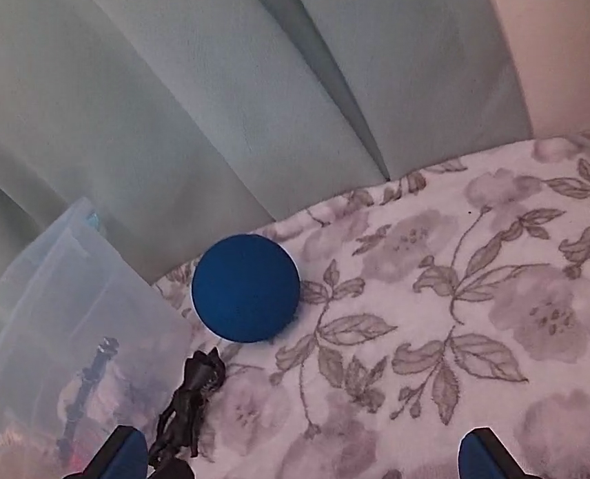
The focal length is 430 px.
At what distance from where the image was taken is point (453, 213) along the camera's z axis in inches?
11.83

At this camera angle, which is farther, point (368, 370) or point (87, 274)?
point (87, 274)

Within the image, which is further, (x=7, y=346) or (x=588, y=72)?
(x=588, y=72)

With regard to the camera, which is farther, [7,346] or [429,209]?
[429,209]

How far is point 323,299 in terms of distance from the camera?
1.037ft

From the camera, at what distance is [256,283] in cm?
28.1

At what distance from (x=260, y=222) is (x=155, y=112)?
5.76 inches

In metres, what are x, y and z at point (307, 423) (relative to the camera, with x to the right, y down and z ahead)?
(0.008, 0.113, 0.244)

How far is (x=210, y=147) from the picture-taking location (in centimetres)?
35.9

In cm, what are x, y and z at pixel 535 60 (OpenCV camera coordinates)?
(17.9, -14.5, 26.5)

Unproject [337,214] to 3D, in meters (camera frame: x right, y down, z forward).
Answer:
(0.037, -0.022, 0.375)

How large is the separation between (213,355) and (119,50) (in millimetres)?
255

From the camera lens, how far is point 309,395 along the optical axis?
10.24 inches

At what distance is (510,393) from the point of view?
0.185 m

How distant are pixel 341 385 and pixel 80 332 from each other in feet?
0.629

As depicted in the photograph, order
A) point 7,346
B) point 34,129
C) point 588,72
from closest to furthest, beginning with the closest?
point 7,346 → point 588,72 → point 34,129

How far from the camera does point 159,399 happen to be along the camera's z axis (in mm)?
326

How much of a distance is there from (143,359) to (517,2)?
40.4cm

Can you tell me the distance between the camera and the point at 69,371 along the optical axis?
25.9 cm

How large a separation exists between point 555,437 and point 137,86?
366 millimetres

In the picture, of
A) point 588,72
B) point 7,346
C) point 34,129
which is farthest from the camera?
point 34,129

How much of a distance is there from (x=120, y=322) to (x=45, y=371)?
0.084 m

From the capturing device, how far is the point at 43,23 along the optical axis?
26.3cm
